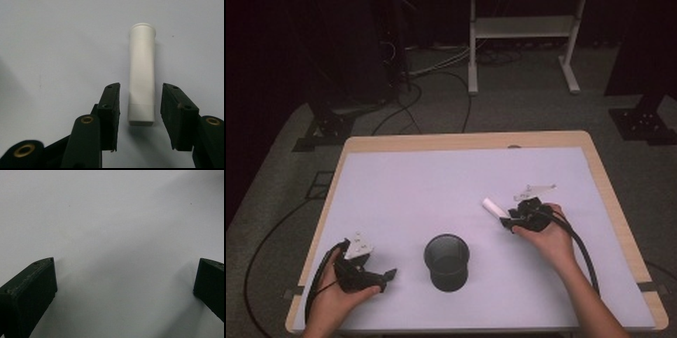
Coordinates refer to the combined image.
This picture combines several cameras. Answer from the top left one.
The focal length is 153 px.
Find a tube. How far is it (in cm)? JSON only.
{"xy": [141, 73], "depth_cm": 9.9}
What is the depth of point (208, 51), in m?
0.154
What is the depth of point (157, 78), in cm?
14.3
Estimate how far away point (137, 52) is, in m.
0.118
